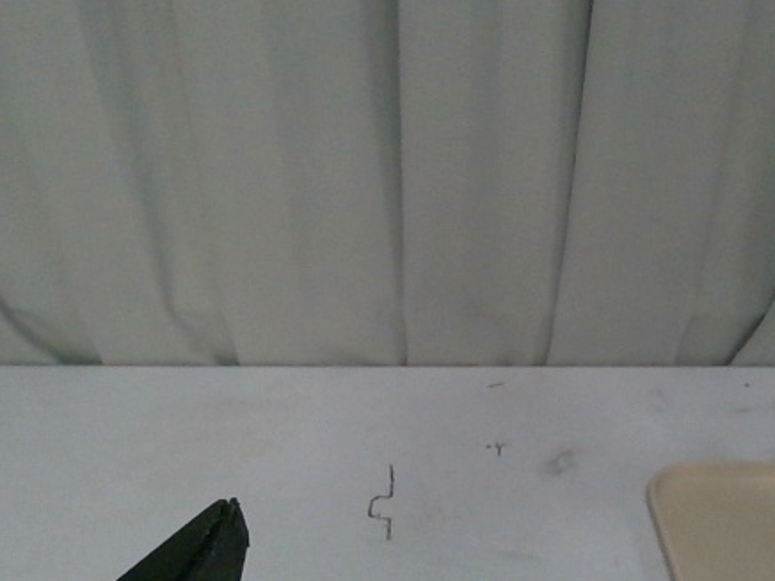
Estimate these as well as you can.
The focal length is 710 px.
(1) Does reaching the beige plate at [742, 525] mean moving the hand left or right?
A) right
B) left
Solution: A) right
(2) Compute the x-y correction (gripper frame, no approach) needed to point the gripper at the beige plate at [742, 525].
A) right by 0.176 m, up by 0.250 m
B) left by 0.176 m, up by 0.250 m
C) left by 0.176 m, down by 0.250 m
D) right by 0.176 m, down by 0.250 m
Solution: D) right by 0.176 m, down by 0.250 m
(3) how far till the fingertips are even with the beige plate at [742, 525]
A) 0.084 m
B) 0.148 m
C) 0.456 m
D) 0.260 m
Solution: D) 0.260 m
